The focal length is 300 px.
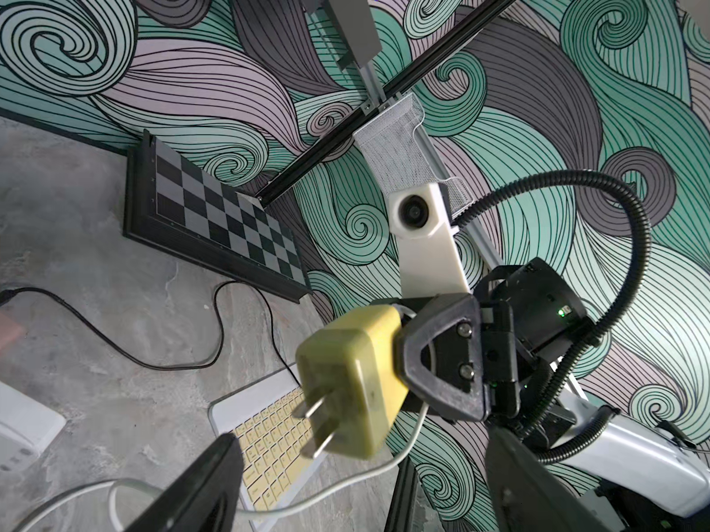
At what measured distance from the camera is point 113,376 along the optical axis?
0.30m

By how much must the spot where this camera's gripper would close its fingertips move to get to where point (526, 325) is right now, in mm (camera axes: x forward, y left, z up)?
(144, -137, 7)

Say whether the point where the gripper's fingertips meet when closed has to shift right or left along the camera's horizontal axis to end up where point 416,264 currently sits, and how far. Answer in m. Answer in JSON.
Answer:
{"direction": "right", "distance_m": 0.044}

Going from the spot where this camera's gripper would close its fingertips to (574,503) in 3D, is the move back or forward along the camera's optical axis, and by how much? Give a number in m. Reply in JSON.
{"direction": "back", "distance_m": 0.031}

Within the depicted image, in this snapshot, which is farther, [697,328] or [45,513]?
[697,328]

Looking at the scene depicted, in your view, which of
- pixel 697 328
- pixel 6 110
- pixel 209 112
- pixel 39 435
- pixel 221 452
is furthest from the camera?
pixel 697 328

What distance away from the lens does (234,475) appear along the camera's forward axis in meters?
0.09

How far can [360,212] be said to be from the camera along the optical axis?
0.77m

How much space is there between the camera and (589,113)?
24.50 inches

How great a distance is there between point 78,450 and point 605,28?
1025mm

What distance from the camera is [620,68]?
60.6 cm

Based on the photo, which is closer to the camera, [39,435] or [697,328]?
[39,435]

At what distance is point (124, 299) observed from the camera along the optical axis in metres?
0.35

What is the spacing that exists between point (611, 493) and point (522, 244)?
0.44m

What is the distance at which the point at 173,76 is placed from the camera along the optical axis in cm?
45.0

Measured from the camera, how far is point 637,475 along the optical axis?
28.7 centimetres

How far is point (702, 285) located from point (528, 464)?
2.672ft

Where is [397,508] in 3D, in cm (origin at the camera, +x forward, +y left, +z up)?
(58.6, -8.6, -45.3)

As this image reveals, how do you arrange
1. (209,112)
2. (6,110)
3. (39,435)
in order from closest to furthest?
(39,435) < (6,110) < (209,112)

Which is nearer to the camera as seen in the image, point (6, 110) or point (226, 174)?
point (6, 110)

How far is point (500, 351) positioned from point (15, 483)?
34.6cm

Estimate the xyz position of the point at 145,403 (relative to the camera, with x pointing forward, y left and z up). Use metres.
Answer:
(0.310, 0.215, -0.133)

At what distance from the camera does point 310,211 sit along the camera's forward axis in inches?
31.87

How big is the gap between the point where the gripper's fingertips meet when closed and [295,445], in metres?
0.41

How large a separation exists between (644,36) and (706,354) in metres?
0.61

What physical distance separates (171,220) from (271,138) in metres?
0.34

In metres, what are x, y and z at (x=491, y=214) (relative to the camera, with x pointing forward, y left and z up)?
(0.680, -0.315, 0.109)
